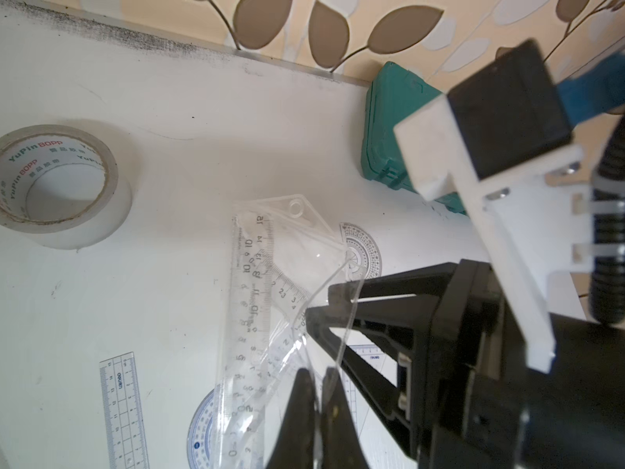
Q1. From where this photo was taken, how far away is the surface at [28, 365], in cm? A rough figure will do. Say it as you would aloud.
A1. Twenty-three centimetres.

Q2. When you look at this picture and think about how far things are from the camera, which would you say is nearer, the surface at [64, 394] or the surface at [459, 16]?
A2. The surface at [64, 394].

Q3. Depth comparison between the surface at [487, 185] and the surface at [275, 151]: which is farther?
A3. The surface at [275, 151].

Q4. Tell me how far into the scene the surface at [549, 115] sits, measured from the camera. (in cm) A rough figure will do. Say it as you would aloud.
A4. Eight centimetres.

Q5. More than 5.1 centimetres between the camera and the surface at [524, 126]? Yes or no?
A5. Yes.

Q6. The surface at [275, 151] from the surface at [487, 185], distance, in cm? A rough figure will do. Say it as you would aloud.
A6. Thirty-two centimetres.

